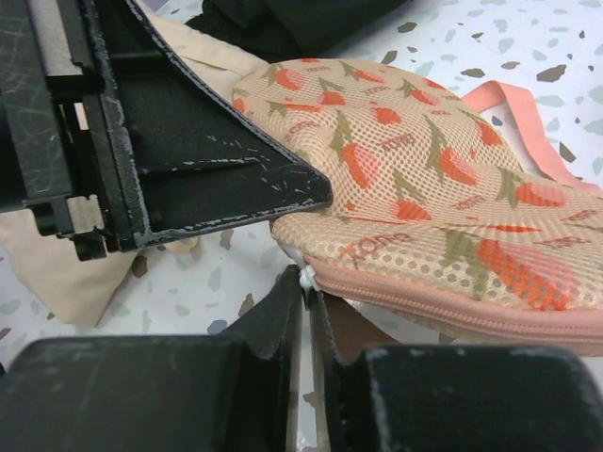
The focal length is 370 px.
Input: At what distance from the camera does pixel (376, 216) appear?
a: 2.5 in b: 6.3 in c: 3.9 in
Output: b
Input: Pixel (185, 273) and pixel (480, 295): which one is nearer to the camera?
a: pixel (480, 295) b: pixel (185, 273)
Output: a
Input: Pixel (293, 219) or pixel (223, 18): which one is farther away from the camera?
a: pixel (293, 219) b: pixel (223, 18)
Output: b
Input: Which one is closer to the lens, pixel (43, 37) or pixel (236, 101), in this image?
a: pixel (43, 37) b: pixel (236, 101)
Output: a
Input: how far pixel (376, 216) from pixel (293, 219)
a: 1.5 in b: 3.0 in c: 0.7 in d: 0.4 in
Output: a
